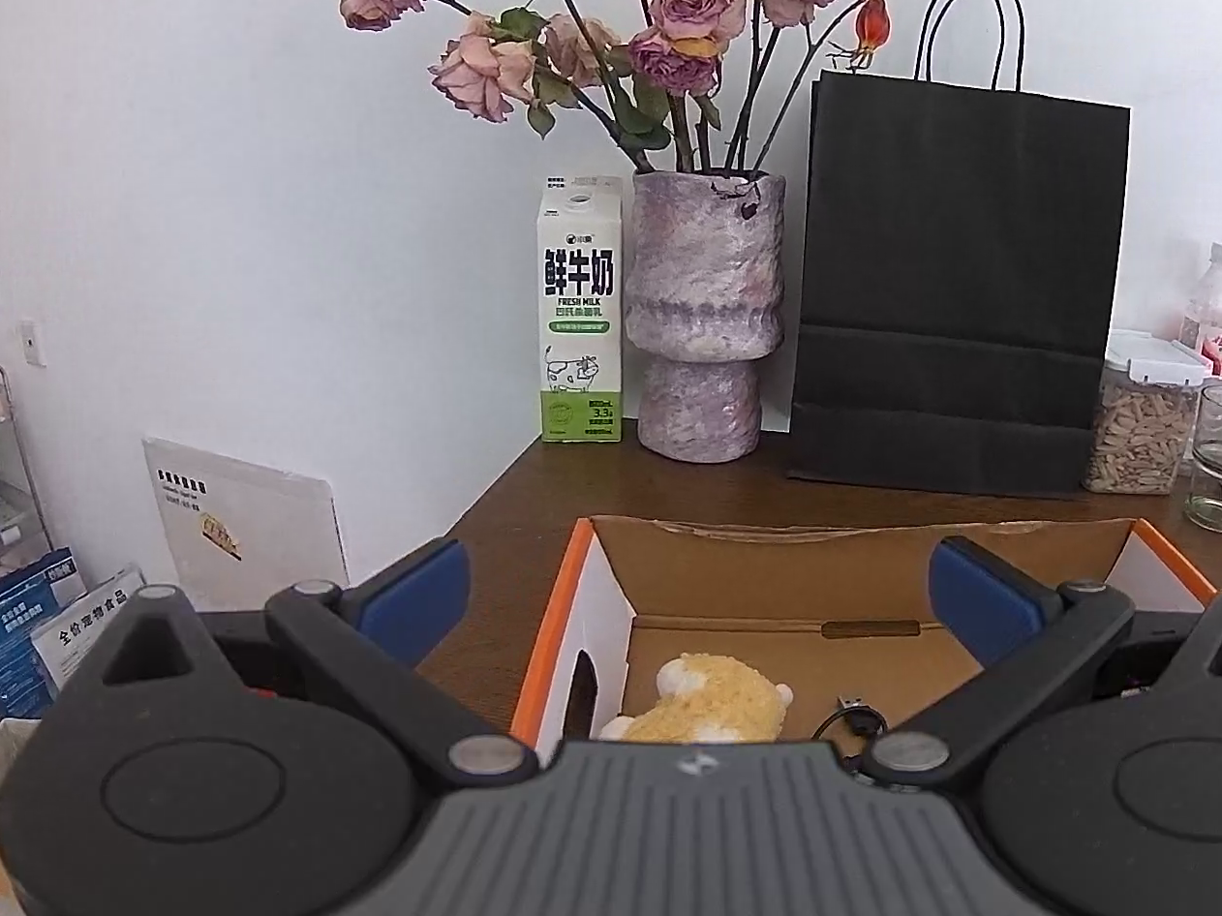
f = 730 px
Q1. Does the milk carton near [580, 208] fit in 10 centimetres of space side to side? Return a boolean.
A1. True

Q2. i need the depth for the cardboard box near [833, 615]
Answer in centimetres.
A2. Approximately 39.9 centimetres

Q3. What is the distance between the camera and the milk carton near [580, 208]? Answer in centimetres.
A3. Approximately 60.4 centimetres

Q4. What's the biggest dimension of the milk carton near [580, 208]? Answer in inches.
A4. Approximately 9.3 inches

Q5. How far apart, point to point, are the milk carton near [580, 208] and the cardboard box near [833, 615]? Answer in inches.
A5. Approximately 15.4 inches

